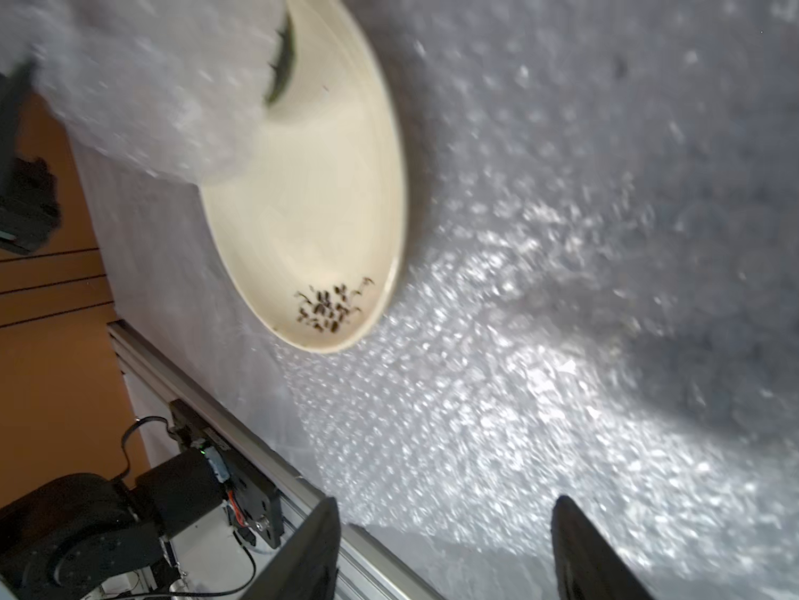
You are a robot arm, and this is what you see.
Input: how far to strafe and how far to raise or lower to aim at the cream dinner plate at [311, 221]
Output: Left: 7.2 centimeters, then up: 4.5 centimeters.
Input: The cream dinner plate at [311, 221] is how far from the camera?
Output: 18.5 centimeters.
